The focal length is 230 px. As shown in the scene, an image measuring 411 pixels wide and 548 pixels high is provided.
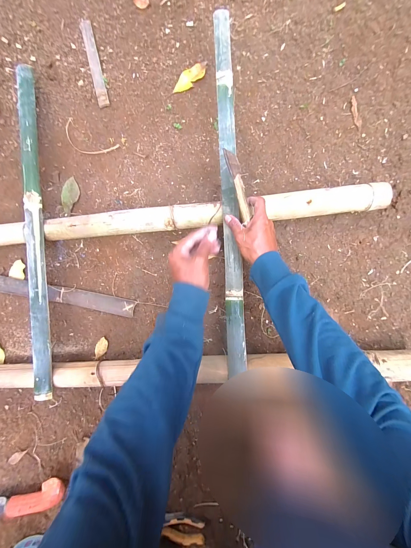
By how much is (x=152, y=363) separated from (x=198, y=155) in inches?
18.70

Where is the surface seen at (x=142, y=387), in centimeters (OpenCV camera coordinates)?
(-7.9, 14.4, 29.2)

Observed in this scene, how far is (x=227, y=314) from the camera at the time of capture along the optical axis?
0.457m

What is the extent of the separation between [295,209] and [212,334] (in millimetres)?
314

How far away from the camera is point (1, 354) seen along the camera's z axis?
0.583 m

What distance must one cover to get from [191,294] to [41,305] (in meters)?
0.372

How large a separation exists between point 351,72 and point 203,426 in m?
0.912

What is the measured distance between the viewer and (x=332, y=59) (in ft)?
1.708

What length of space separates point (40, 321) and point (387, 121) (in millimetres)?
867

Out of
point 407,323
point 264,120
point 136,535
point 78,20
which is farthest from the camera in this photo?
point 78,20

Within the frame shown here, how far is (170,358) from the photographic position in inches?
12.43

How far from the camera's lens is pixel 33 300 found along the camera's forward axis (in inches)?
19.94

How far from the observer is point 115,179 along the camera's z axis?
57.2 centimetres

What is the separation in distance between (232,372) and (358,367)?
233mm

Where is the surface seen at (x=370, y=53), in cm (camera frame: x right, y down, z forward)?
(36.4, -48.8, 51.2)

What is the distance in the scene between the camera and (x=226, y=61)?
464 millimetres

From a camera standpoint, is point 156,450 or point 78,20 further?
point 78,20

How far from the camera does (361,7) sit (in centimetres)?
52.2

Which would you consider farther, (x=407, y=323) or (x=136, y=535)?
(x=407, y=323)

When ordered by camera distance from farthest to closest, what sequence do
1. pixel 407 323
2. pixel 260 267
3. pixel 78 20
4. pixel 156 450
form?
pixel 78 20 > pixel 407 323 > pixel 260 267 > pixel 156 450

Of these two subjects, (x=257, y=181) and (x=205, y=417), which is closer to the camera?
(x=257, y=181)

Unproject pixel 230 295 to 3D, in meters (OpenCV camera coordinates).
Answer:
(0.049, 0.042, 0.452)

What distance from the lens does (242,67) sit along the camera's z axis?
1.801 ft
